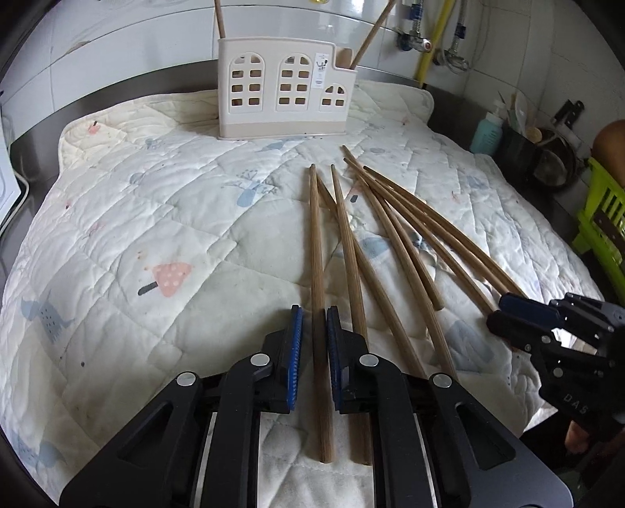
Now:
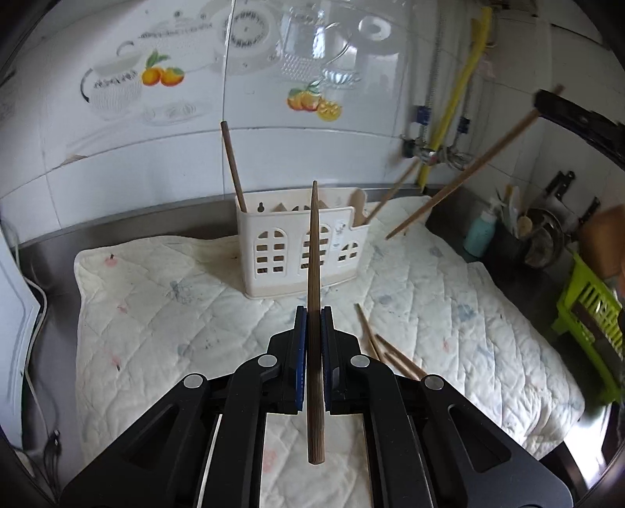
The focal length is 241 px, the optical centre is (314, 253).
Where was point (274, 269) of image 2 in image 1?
[250, 100]
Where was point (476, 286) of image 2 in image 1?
[485, 172]
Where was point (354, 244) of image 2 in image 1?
[340, 89]
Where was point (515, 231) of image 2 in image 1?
[523, 133]
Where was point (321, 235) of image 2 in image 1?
[301, 66]
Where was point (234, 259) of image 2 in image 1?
[214, 118]
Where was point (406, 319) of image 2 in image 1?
[403, 167]
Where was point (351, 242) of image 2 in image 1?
[336, 84]
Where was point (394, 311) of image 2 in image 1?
[388, 158]
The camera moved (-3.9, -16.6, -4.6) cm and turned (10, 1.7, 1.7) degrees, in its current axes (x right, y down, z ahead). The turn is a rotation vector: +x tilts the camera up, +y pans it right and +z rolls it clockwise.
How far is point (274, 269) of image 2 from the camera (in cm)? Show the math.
Match in image 1: (250, 100)
Lens distortion: too large to triangulate
Depth ≈ 32.7 cm
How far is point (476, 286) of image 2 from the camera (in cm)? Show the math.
Match in image 1: (485, 172)
Lens distortion: too large to triangulate
Depth ≈ 41.8 cm
